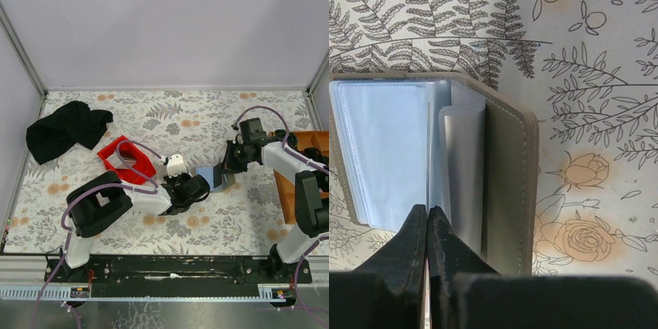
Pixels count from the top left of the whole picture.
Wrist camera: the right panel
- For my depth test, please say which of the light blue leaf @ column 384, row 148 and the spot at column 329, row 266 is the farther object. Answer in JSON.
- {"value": "spot at column 329, row 266"}
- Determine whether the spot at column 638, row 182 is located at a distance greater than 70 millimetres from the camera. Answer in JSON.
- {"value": true}
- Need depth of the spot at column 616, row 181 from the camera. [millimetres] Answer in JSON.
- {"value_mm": 167}
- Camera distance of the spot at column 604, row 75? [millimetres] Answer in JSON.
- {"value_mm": 148}
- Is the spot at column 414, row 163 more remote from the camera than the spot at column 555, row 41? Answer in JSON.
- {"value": true}
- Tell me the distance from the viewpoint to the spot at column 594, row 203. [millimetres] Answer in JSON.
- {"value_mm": 175}
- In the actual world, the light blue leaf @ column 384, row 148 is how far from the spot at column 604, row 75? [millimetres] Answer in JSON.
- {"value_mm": 113}
